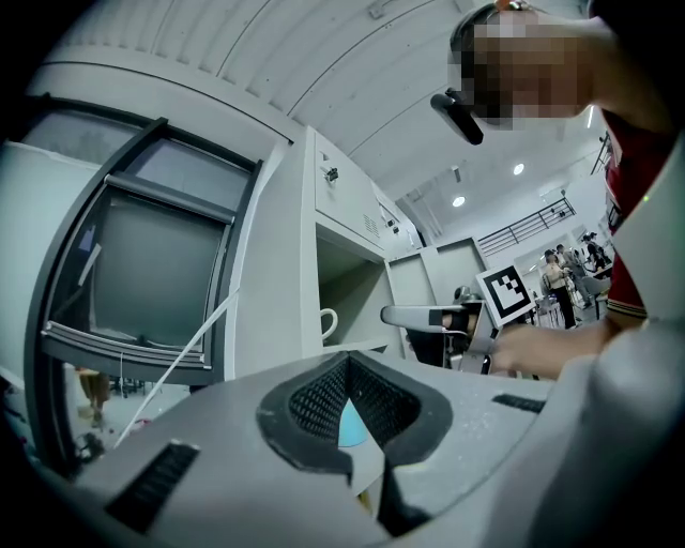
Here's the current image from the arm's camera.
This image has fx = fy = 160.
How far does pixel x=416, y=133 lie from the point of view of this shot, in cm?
133.0 centimeters.

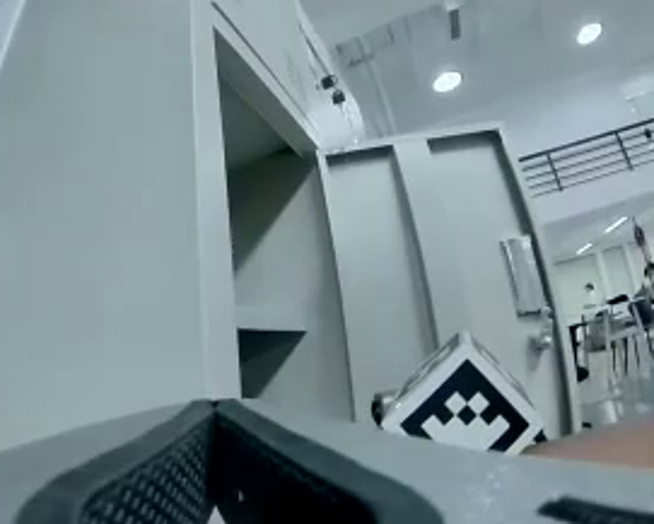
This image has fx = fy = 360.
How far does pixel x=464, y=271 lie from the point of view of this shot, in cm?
45.9 centimeters.

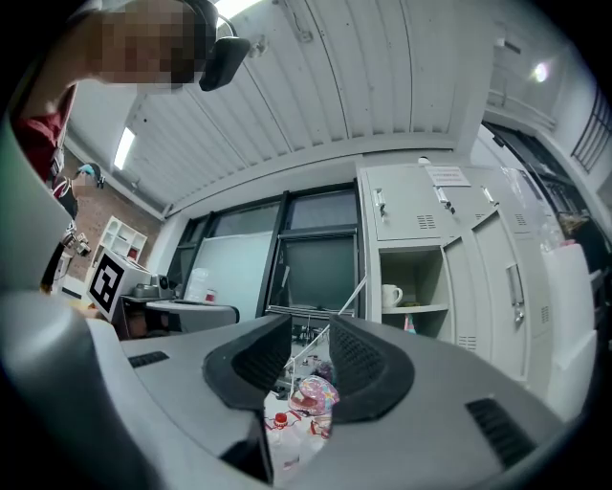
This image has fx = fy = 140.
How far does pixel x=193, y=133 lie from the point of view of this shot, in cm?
140.2 centimeters.

